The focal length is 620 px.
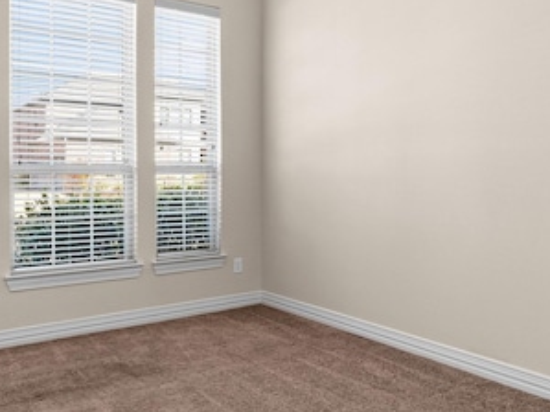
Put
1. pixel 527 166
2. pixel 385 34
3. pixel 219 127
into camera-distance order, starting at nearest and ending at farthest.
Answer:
1. pixel 527 166
2. pixel 385 34
3. pixel 219 127

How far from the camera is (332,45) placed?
4.34 meters

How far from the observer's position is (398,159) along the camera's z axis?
3.87m

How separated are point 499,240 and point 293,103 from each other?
2.04 meters

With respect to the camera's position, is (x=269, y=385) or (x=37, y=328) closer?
(x=269, y=385)

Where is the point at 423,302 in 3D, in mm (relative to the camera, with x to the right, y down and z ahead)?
(906, 580, 3774)

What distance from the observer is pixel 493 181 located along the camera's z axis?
3302mm

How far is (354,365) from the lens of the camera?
3.66 m

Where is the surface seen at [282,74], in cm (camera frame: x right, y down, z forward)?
(6, -104, 484)

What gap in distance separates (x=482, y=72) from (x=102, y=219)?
2.74 m

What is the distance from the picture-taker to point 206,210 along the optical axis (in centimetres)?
497

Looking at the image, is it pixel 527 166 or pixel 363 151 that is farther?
pixel 363 151

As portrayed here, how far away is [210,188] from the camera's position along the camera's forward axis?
4.97m

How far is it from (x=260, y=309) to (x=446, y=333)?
174 cm

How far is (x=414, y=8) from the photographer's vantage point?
3.68m

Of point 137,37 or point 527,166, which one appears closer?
point 527,166

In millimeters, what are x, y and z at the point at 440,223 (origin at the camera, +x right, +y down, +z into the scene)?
(977, 99, 3632)

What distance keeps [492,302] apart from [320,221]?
59.5 inches

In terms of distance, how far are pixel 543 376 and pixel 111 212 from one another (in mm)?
2976

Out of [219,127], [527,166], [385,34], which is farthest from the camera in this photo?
[219,127]

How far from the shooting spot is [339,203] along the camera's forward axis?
4378mm

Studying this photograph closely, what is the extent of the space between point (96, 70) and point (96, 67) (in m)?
0.03

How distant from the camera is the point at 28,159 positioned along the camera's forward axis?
412 centimetres
